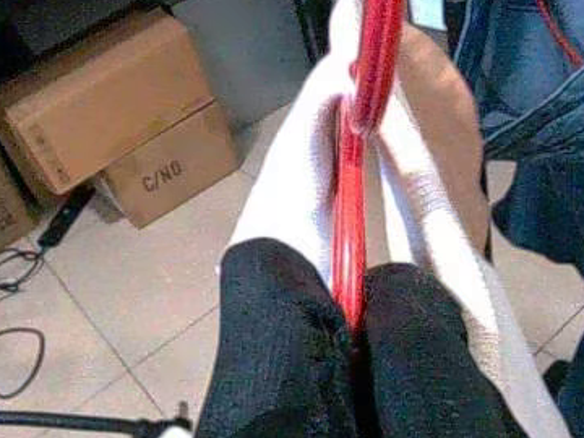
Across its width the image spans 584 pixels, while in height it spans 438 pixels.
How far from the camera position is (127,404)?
125.3cm

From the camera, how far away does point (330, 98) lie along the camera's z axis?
124mm

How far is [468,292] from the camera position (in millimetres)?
101

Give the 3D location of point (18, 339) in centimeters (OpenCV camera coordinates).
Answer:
(-63.0, 27.9, 149.4)

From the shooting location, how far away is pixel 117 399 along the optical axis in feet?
4.166

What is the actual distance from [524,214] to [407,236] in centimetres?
63.5

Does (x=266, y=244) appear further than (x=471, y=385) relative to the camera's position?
Yes

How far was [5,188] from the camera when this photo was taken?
169.0 cm

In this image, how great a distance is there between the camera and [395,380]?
6.8 centimetres

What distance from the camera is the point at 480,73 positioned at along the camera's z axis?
0.592m

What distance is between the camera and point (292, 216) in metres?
0.107

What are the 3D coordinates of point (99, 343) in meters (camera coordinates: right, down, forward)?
(-0.415, 0.268, 1.407)

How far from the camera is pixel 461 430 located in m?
0.063

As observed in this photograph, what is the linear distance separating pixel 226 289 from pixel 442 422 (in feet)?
0.107

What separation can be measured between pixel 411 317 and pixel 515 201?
0.673 metres

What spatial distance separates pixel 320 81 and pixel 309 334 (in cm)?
7.2

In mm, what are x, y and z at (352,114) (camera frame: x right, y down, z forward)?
(10, -18, 109)

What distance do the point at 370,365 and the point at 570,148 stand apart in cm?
40.3
